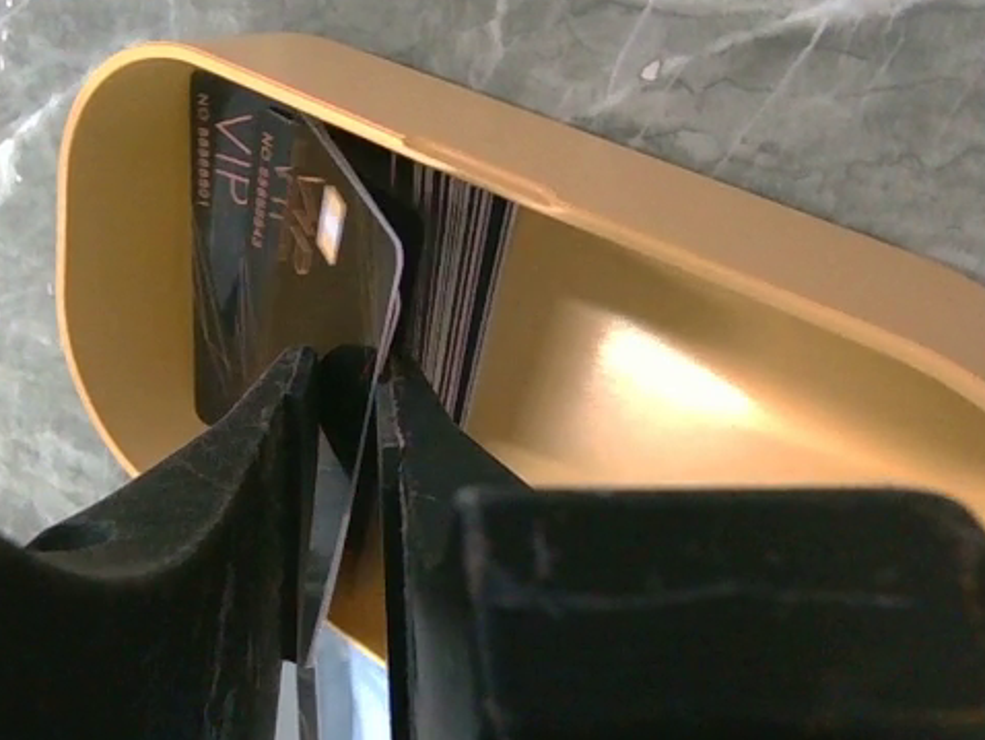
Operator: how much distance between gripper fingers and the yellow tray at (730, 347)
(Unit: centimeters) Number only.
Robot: 6.6
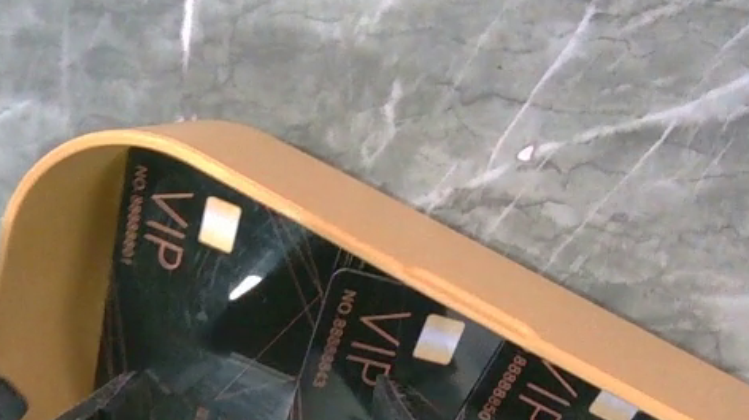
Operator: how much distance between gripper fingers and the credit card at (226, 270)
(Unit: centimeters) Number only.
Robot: 2.9
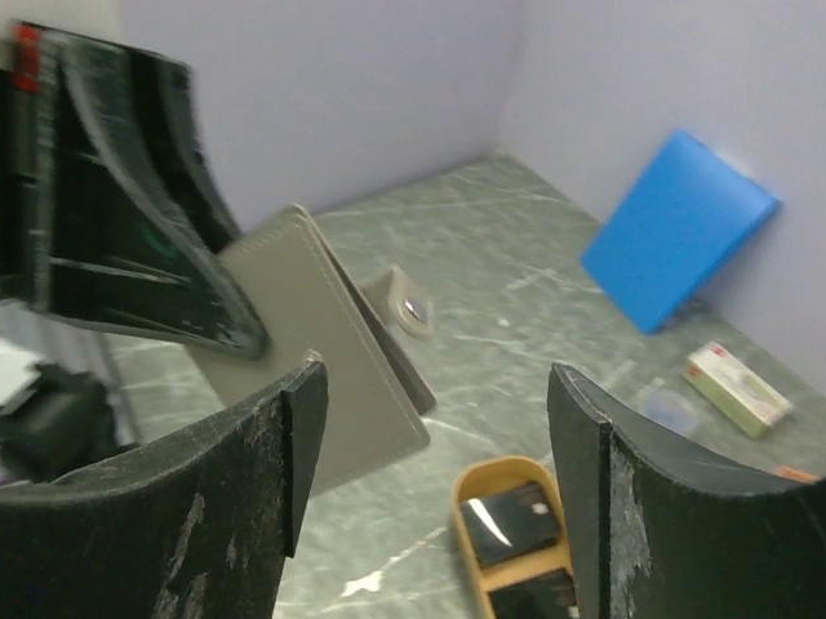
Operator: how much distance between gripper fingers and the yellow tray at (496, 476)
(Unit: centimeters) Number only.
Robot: 43.9
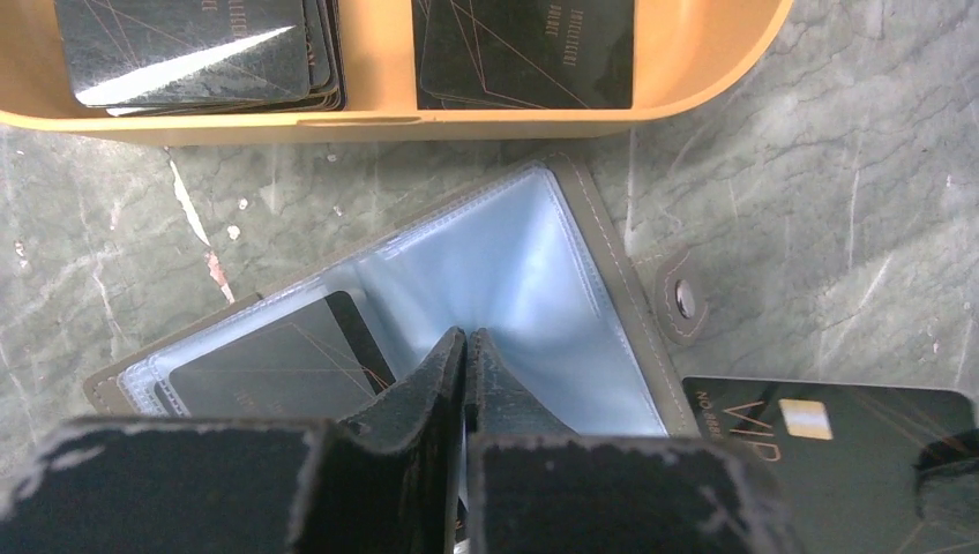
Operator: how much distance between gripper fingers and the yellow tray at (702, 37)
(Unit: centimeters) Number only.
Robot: 10.6
